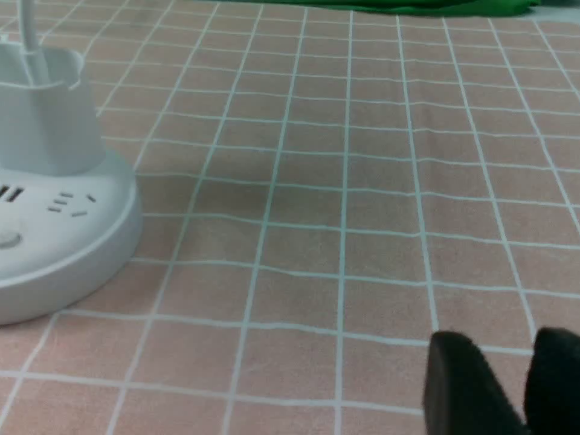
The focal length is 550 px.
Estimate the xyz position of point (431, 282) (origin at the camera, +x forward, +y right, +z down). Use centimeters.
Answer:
(30.9, 8.0, 3.7)

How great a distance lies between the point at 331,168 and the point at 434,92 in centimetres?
15.4

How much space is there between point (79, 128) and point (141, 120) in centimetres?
12.5

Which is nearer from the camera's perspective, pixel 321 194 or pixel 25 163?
pixel 25 163

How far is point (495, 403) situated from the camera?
8.5cm

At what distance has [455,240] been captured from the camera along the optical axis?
1.102ft

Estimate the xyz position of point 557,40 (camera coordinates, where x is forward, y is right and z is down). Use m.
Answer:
(0.572, 0.279, -0.185)

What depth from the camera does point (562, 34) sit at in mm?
584

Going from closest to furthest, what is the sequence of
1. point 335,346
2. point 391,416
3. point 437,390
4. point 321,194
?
point 437,390
point 391,416
point 335,346
point 321,194

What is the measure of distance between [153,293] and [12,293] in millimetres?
67

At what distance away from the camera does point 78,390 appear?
251mm

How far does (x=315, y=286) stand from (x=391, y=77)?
0.269 meters

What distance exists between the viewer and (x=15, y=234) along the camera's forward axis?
281 mm

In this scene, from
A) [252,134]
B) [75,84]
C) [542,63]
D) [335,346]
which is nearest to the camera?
[335,346]

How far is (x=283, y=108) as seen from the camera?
451 mm

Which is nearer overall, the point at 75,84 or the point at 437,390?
the point at 437,390

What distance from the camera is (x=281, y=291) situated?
30.0cm

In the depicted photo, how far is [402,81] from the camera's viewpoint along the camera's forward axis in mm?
495

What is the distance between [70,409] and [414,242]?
0.207m

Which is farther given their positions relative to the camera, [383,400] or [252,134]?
[252,134]

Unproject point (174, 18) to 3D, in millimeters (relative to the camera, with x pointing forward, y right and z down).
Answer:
(588, -121, -210)

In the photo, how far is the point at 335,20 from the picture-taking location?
23.51 inches

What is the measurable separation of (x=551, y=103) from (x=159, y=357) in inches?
15.42
